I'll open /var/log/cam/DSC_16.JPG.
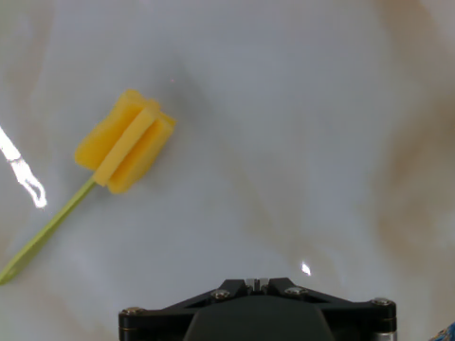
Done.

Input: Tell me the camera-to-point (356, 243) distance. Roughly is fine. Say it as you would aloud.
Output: Fourteen inches.
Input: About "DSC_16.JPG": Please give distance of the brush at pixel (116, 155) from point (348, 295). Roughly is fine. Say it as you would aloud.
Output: Nine inches.
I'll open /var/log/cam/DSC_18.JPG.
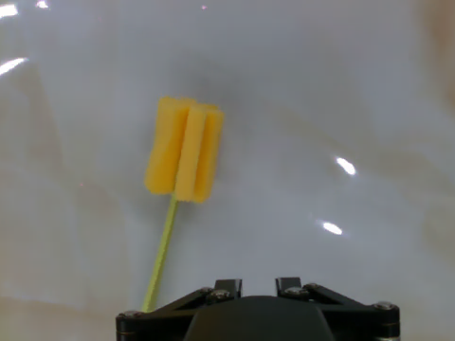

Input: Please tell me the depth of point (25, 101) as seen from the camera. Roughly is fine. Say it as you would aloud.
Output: Fourteen inches.
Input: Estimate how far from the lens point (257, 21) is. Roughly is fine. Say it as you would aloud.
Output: Fourteen inches.
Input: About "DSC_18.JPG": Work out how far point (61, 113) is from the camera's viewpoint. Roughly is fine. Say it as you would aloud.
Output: Fourteen inches.
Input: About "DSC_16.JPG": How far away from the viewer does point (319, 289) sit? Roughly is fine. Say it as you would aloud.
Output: Fourteen inches.
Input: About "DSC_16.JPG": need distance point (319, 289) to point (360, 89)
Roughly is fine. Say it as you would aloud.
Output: Seven inches.
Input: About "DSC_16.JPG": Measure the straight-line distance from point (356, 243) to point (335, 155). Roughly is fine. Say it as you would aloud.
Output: Three inches.
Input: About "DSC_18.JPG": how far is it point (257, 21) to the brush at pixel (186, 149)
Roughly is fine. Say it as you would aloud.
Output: Five inches.
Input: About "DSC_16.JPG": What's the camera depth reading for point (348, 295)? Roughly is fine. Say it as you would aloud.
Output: Fourteen inches.
